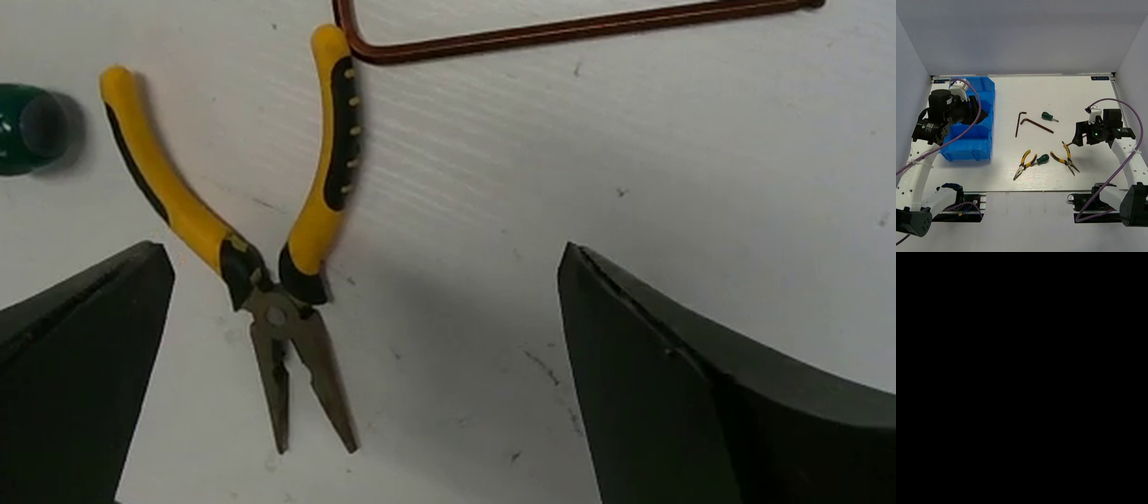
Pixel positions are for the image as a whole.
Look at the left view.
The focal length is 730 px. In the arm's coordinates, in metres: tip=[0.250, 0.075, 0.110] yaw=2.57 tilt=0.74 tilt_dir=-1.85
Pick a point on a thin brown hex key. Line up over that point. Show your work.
Thin brown hex key: at (580, 26)
Spot straight below the gripper: (452, 175)
Gap right in the image ≈ 0.039 m
Gap up in the image ≈ 0.049 m
Image right, in the arm's axes = (cos(yaw), sin(yaw)) = (cos(2.57), sin(2.57)) = (-0.841, 0.541)
Image up, in the arm's axes = (-sin(yaw), cos(yaw)) = (-0.541, -0.841)
Move = gap right × image right + gap up × image up = 0.039 × (-0.841, 0.541) + 0.049 × (-0.541, -0.841) = (-0.059, -0.020) m
Goal = tip + move = (0.250, 0.075) + (-0.059, -0.020) = (0.191, 0.055) m
Length of the move = √((-0.059)² + (-0.020)²) = 0.062 m
Lined up before the move (within 0.02 m)? 0.062 ≥ 0.02, so no
